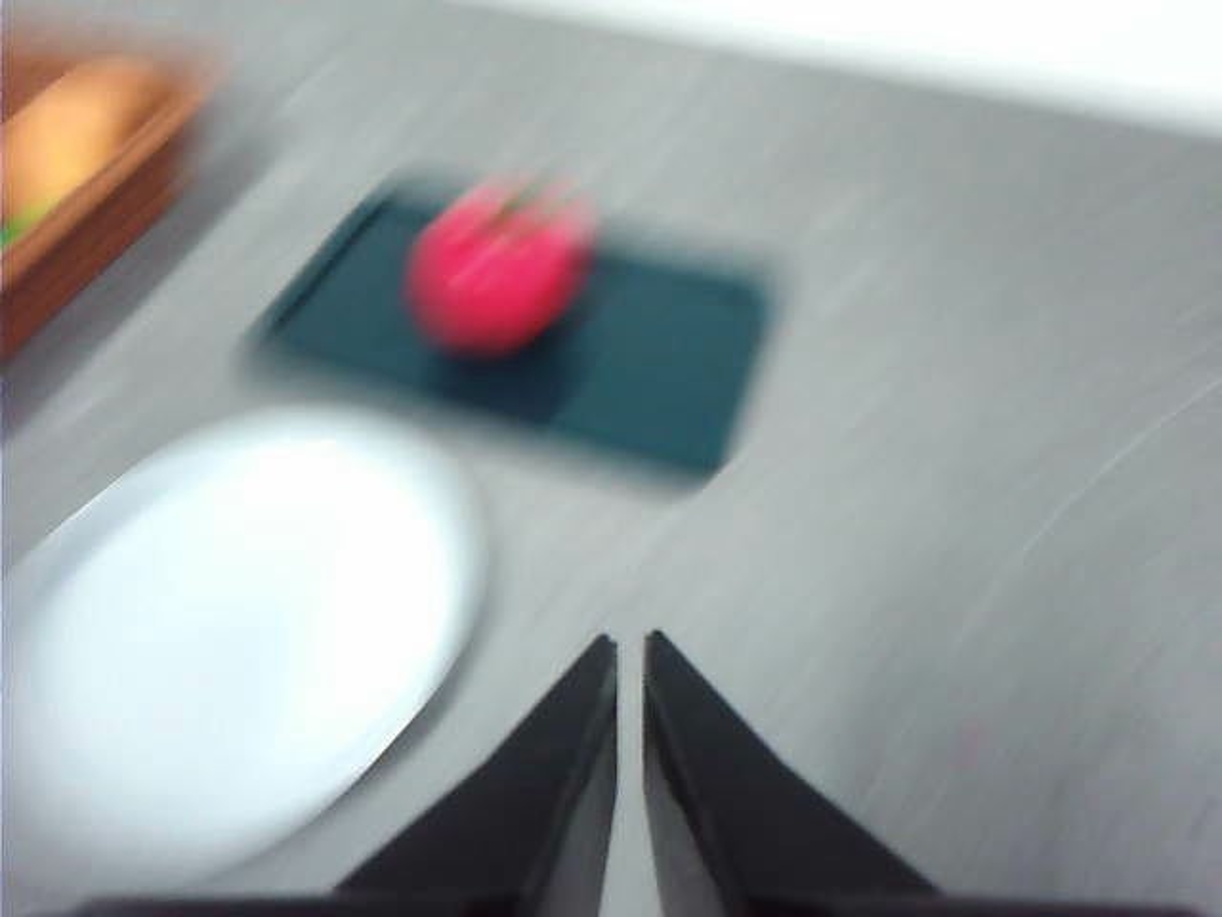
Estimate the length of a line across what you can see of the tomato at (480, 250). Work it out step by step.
True size ≈ 7.7 cm
Edge pixels: (441, 211), (552, 322)
Size in the image = √((552 − 441)² + (322 − 211)²) = 157 px
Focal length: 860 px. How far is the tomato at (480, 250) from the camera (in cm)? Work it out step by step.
Depth = focal length × true size / size in the image = 860 × 7.7 / 157 = 42.2 cm
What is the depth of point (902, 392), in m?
0.472
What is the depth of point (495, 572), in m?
0.391
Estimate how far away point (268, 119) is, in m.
0.611
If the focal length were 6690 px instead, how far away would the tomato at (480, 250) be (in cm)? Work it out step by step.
Depth = focal length × true size / size in the image = 6690 × 7.7 / 157 = 328.1 cm
